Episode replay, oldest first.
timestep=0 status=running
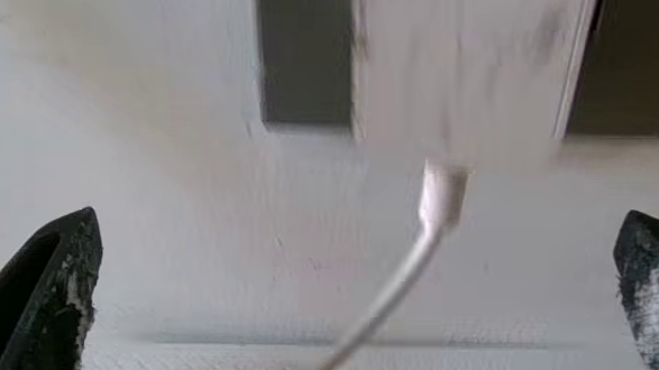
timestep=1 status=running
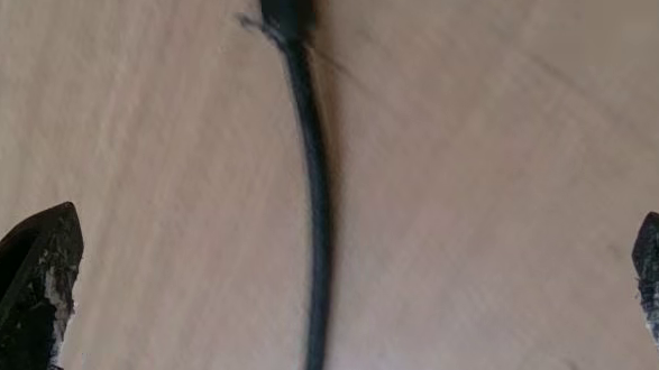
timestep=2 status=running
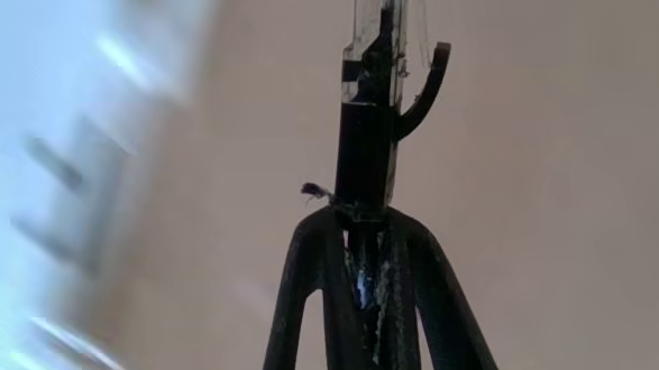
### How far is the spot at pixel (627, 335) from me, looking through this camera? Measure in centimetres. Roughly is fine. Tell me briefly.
I'd estimate 23 centimeters.

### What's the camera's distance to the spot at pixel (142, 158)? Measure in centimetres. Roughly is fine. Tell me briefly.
I'd estimate 47 centimeters.

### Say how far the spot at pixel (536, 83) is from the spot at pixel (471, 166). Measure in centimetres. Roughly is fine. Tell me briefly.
I'd say 4 centimeters.

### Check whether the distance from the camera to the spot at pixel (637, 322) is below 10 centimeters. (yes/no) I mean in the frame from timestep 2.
No.

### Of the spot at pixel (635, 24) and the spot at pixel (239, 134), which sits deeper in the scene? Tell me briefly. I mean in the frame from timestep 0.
The spot at pixel (239, 134), by depth.

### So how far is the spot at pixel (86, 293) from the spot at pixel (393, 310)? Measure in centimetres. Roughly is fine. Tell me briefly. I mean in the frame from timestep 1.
9 centimeters

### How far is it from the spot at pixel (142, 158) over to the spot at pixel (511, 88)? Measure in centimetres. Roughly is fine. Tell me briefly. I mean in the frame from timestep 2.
Approximately 28 centimeters.

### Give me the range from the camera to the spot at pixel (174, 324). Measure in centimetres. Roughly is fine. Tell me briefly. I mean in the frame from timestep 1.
About 21 centimeters.

